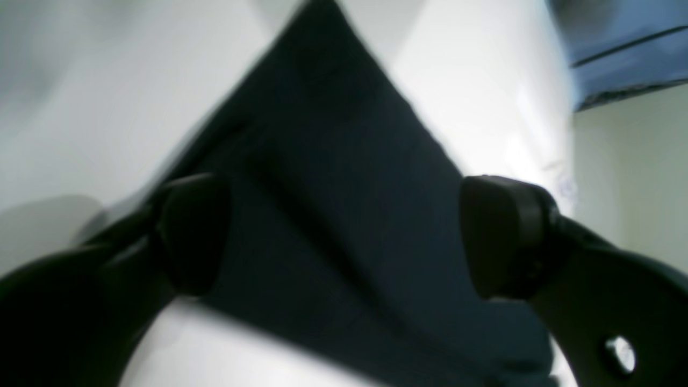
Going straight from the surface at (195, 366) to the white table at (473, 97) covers 0.463 m.
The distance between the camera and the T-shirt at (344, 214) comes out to 0.252 m.
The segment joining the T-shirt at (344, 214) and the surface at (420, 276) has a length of 0.113 m.
